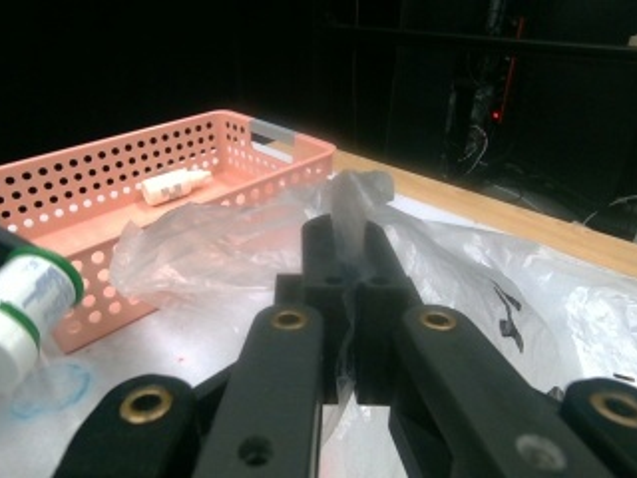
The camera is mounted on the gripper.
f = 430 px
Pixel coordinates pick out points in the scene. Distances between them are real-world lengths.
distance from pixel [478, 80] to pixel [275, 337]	2033 mm
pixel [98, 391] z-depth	280 mm
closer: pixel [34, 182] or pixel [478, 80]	pixel [34, 182]
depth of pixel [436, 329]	71 mm
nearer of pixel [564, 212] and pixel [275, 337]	pixel [275, 337]
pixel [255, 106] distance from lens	1542 mm
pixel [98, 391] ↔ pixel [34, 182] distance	255 mm
